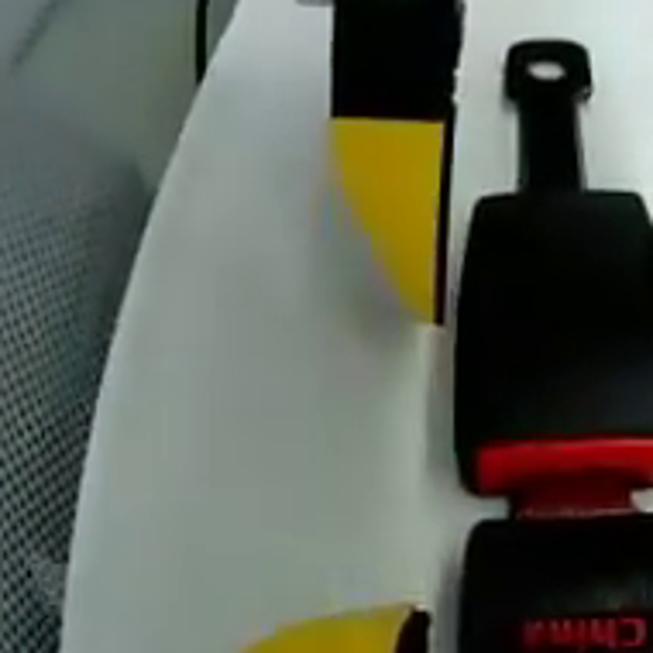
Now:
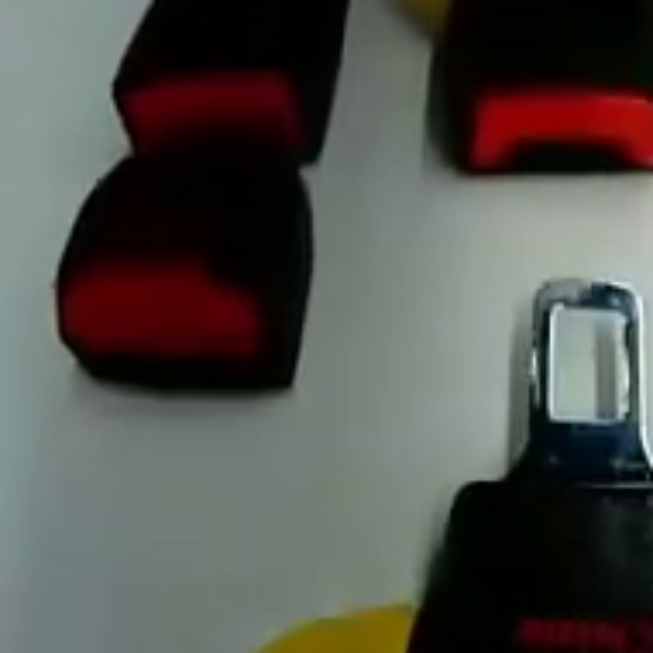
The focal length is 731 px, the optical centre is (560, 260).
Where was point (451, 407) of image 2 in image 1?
out of view
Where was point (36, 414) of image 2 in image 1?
out of view
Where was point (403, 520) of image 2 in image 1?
out of view
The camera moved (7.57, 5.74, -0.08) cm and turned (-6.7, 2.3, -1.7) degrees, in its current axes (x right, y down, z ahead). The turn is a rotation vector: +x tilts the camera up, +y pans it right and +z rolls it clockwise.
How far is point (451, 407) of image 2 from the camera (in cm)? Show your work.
Same point in image 1: out of view, so can't triangulate
Depth ≈ 14.8 cm
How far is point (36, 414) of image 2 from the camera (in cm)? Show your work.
Same point in image 1: out of view, so can't triangulate
Depth ≈ 13.7 cm
